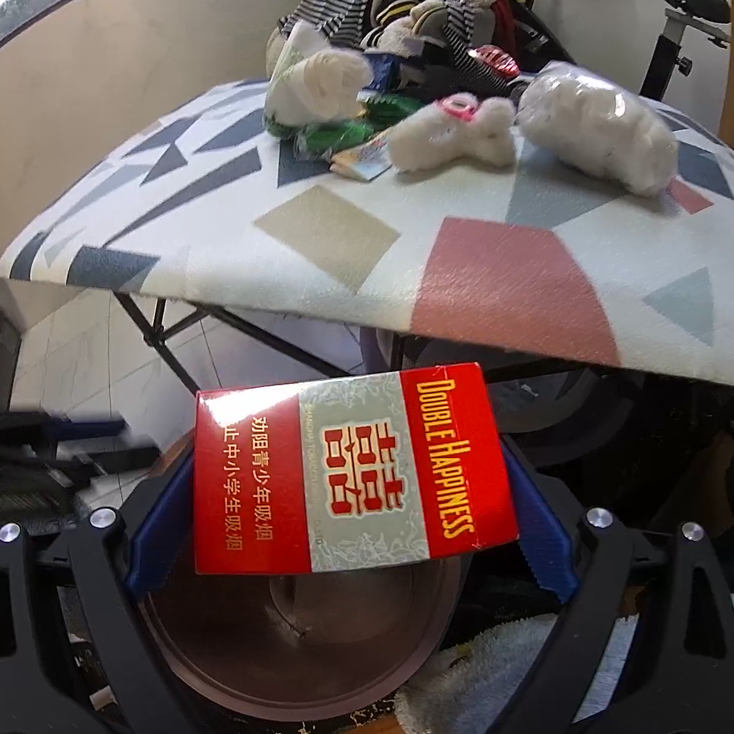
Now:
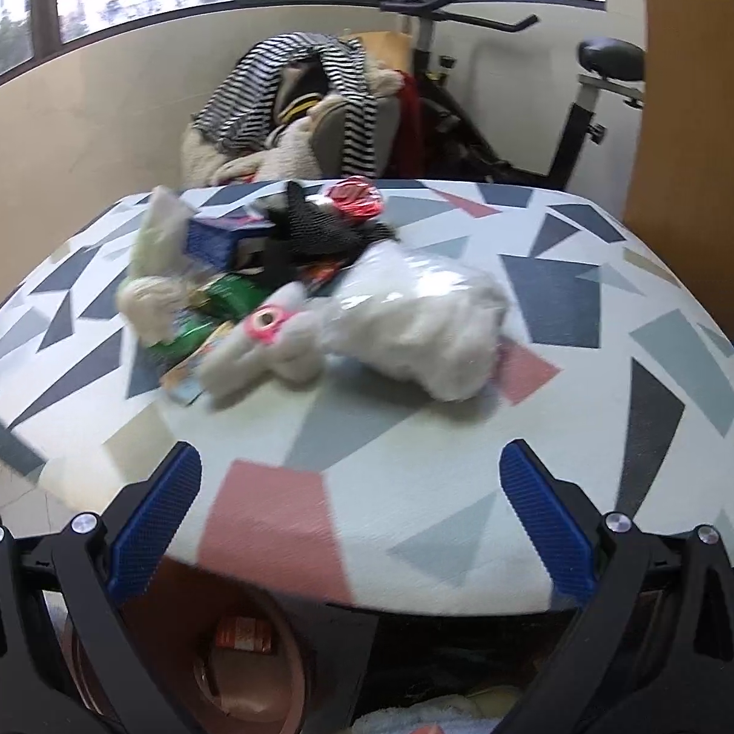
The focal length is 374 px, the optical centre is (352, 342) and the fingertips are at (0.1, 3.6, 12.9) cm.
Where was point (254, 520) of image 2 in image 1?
[489, 269]
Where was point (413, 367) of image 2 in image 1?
[616, 151]
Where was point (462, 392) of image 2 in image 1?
[658, 180]
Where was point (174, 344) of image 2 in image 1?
[343, 134]
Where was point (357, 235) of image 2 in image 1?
[504, 82]
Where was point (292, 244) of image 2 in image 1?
[453, 72]
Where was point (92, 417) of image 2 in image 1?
[230, 207]
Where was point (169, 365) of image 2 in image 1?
[335, 154]
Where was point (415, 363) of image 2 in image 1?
[618, 145]
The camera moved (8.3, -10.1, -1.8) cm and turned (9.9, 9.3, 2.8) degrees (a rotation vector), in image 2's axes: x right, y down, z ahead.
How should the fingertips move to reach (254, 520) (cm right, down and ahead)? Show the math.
Match in image 1: (489, 269)
Lens distortion: too large to triangulate
Depth by eye ≈ 17.6 cm
Right of the camera ≈ -5.1 cm
Down from the camera ≈ 9.4 cm
Offset = (right, down, depth) - fingertips = (-5.1, 9.4, 17.6) - (0.1, 3.6, 12.9) = (-5.2, 5.8, 4.7) cm
Between the fingers? no
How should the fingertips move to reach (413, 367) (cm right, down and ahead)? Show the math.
Match in image 1: (616, 151)
Lens distortion: too large to triangulate
Depth by eye ≈ 20.7 cm
Right of the camera = (x - centre x) × depth / focal length = (413 - 352) × 20.7 / 374 = 3.4 cm
Down from the camera = (y - centre y) × depth / focal length = (367 - 342) × 20.7 / 374 = 1.4 cm
Offset = (right, down, depth) - fingertips = (3.4, 1.4, 20.7) - (0.1, 3.6, 12.9) = (3.3, -2.2, 7.8) cm
Between the fingers? no
